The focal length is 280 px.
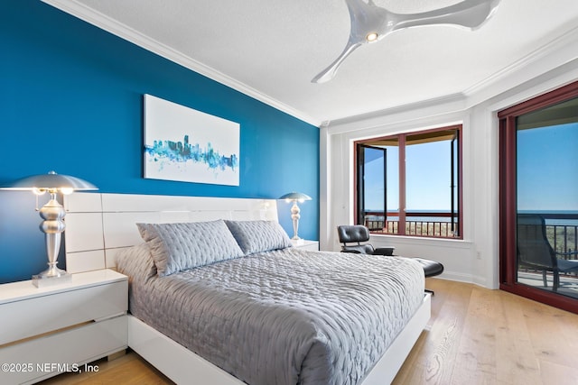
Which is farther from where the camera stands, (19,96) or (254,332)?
(19,96)

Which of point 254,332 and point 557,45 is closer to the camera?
point 254,332

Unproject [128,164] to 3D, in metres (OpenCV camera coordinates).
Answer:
(-1.44, -0.25, 2.51)

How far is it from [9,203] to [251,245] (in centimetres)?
181

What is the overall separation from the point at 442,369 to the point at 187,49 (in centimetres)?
340

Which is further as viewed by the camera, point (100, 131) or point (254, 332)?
point (100, 131)

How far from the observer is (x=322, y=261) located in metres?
2.45

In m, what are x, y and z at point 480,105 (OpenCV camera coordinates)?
(2.63, -1.20, 3.85)

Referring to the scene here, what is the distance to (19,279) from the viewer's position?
75.7 inches

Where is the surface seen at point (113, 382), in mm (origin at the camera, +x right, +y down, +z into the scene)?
(-1078, 1170, 1713)

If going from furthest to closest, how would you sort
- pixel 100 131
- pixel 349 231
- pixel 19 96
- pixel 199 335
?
pixel 349 231, pixel 100 131, pixel 19 96, pixel 199 335

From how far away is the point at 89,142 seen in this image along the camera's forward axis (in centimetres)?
227

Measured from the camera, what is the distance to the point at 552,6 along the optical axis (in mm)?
2117

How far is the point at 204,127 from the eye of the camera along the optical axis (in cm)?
309

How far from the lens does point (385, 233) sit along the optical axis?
5020 mm

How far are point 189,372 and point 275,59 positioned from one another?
278cm

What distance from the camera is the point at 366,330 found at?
4.30 ft

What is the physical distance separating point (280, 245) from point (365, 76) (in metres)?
2.19

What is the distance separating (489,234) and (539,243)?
52cm

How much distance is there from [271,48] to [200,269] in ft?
6.96

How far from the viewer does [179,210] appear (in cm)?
281

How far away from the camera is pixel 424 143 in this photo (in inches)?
185

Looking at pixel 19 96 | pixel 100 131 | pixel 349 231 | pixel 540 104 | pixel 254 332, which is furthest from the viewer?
pixel 349 231
